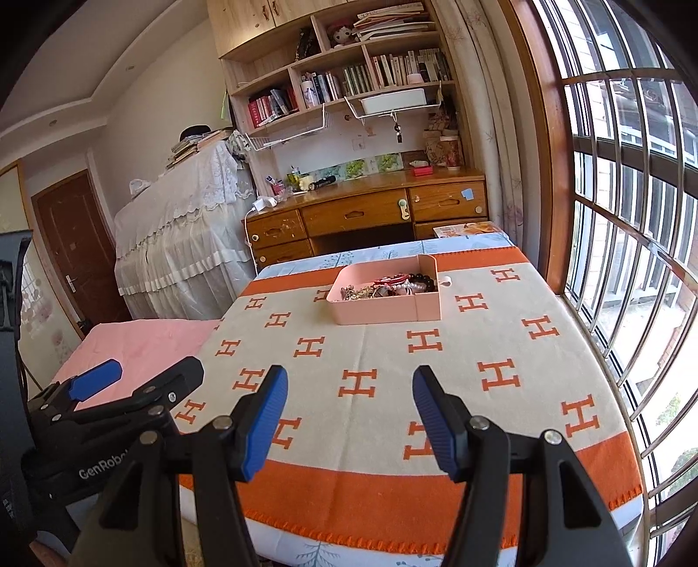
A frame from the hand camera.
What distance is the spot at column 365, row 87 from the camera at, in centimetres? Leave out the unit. 106.9
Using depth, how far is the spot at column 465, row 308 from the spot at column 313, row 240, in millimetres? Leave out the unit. 1006
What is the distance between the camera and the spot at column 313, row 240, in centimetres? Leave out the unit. 127.8
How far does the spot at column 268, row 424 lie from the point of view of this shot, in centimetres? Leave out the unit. 9.0
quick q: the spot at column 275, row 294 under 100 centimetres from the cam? Yep.
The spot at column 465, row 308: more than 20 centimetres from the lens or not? Yep.
